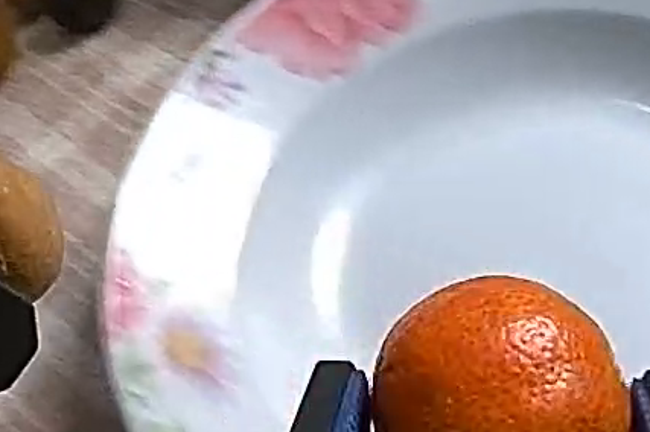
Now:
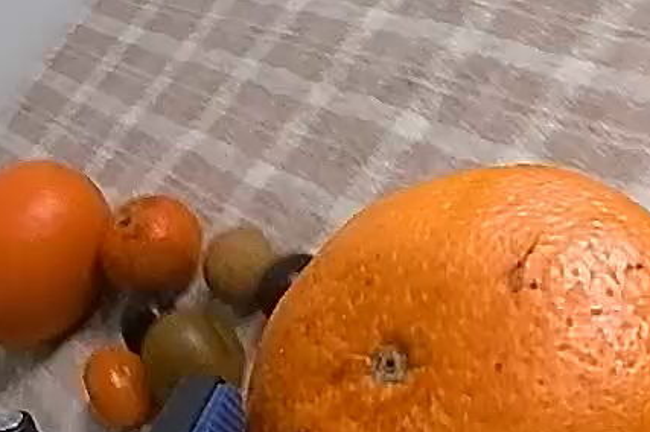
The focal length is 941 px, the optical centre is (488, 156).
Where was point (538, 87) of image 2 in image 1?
out of view
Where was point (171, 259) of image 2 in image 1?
out of view
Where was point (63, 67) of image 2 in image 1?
out of view
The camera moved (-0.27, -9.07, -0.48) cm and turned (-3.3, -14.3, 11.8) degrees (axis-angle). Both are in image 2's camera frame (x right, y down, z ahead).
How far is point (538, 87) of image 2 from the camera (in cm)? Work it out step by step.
In image 1: out of view, so can't triangulate
Depth ≈ 31.2 cm
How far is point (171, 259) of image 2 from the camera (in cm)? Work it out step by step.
In image 1: out of view, so can't triangulate
Depth ≈ 31.4 cm
